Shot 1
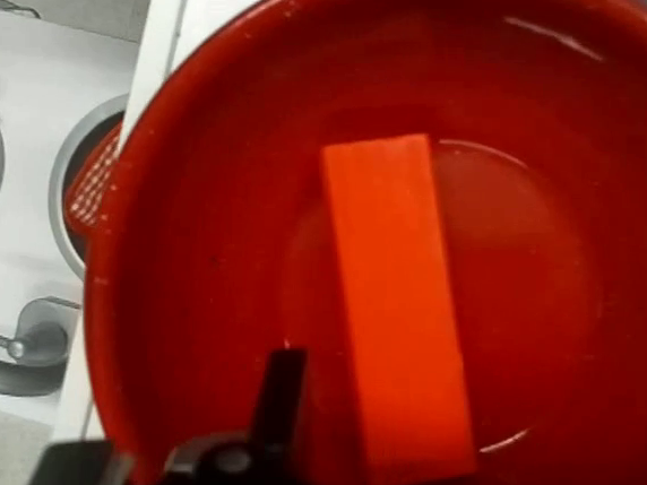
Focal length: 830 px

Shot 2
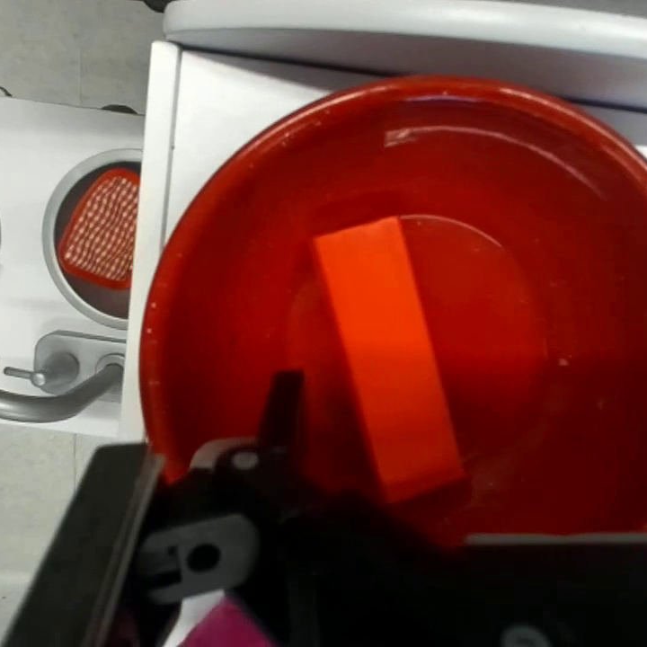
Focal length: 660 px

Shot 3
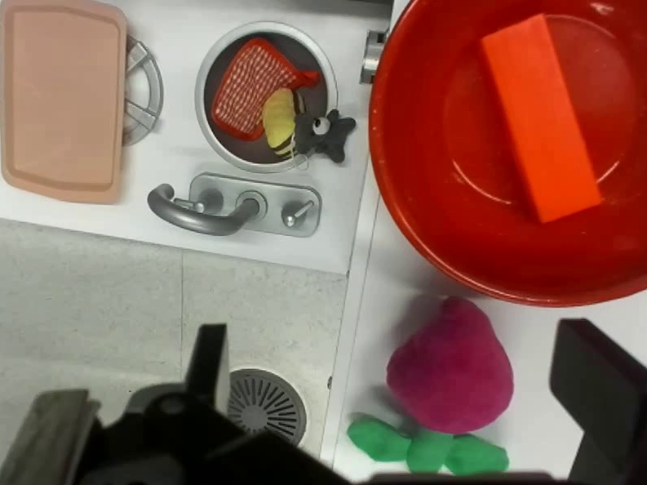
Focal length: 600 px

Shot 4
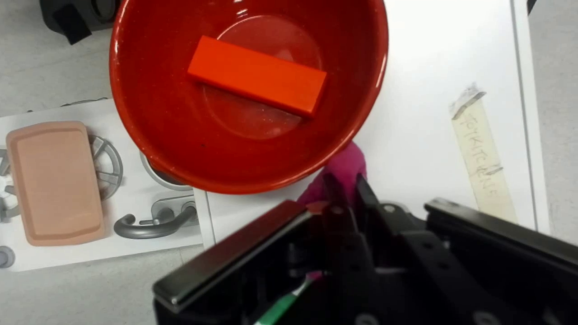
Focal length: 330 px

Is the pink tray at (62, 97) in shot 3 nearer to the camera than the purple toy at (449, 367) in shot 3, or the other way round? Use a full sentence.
Comparing how far the purple toy at (449, 367) in shot 3 and the pink tray at (62, 97) in shot 3 are from the camera, the nearer is the purple toy.
